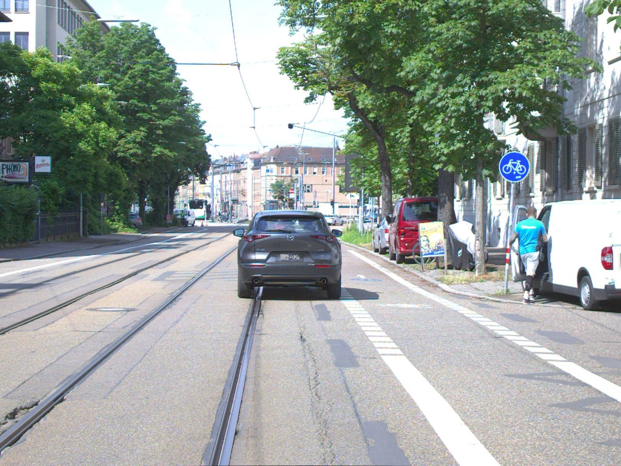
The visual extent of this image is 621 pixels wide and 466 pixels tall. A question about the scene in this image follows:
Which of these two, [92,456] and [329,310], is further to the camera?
[329,310]

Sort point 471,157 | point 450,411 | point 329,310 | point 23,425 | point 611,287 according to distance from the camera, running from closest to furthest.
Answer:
point 23,425 < point 450,411 < point 329,310 < point 611,287 < point 471,157

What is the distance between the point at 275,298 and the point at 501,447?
46.3ft

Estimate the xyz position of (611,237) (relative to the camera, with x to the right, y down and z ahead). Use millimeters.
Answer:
(5020, 82, 22295)

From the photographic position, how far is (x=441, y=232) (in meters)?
35.0

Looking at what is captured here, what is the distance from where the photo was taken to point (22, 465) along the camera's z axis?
787cm

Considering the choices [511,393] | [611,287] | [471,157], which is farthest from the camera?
[471,157]

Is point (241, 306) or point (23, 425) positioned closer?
point (23, 425)

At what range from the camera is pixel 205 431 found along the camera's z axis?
29.7 feet

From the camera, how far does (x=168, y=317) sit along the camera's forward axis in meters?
18.7

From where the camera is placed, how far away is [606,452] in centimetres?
865

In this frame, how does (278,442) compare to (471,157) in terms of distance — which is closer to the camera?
(278,442)

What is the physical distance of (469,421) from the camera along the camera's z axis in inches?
381

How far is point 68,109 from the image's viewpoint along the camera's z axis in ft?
231

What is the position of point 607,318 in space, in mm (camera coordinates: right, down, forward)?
(4483, 1282, 20144)

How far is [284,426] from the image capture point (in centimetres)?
938

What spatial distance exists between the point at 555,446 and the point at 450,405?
1729mm

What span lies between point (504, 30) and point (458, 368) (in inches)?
702

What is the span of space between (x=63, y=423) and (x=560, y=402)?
160 inches

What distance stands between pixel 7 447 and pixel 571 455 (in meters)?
3.65

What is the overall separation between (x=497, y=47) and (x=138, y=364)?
18.0 m

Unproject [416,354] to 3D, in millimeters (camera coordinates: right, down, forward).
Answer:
(1124, 1283, 14167)

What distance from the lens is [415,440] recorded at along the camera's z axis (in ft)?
28.9
